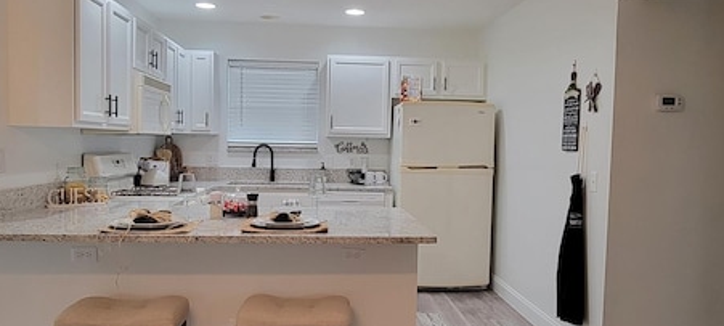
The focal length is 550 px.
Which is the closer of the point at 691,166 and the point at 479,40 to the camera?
the point at 691,166

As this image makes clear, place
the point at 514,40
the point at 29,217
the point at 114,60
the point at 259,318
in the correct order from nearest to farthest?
1. the point at 259,318
2. the point at 29,217
3. the point at 114,60
4. the point at 514,40

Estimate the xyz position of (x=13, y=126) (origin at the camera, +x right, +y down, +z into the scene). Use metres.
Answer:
(-1.79, -0.19, 2.82)

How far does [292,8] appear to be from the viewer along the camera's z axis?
4698 millimetres

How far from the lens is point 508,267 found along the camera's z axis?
4.60 metres

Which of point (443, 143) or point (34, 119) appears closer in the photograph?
point (34, 119)

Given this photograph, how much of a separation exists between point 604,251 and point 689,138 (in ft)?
2.54

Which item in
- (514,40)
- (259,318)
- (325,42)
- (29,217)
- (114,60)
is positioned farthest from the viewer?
(325,42)

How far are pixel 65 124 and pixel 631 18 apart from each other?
3042 millimetres

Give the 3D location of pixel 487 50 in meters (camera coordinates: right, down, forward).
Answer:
(1.21, -1.08, 5.28)

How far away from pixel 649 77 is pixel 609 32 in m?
0.33

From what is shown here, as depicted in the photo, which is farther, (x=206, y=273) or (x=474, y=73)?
(x=474, y=73)

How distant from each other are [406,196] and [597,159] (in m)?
1.93

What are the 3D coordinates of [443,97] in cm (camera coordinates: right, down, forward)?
(79, -64, 530)

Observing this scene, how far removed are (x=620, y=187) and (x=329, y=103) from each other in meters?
2.92

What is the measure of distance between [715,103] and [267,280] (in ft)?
8.49

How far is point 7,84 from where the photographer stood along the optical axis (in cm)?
277

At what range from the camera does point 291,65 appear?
18.1 feet

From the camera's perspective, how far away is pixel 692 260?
306 cm

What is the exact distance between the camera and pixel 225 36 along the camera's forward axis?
17.8ft

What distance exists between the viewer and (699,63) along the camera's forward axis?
2990 mm

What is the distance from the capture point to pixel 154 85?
13.4ft

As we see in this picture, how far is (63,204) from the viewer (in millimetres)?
3148
